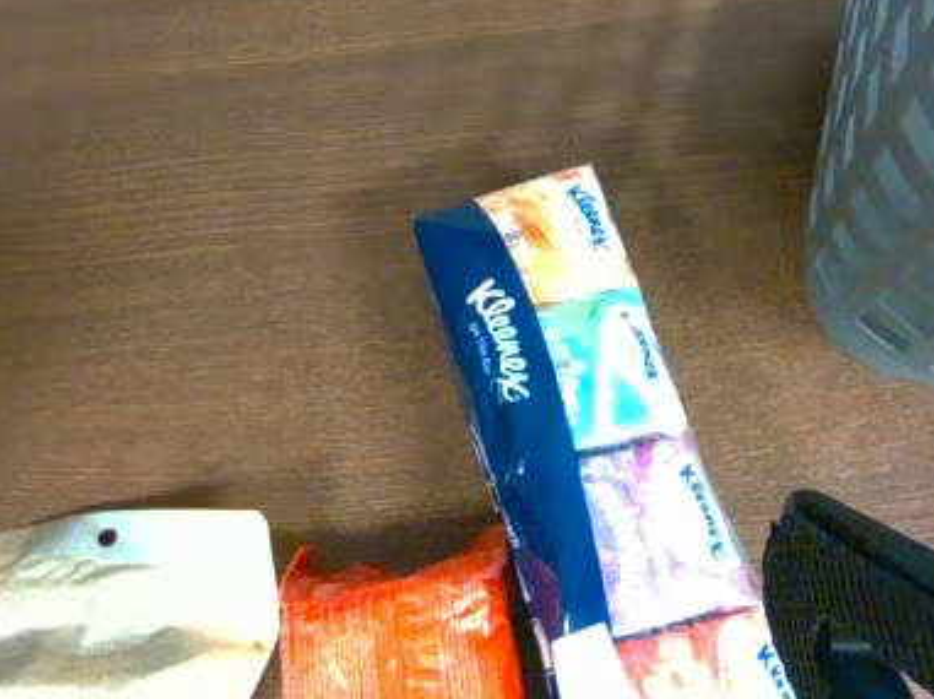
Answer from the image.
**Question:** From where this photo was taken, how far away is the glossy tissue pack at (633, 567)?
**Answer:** 24.3 cm

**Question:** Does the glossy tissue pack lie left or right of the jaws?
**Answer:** Right

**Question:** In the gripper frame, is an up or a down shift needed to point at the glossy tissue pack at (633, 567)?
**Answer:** Down

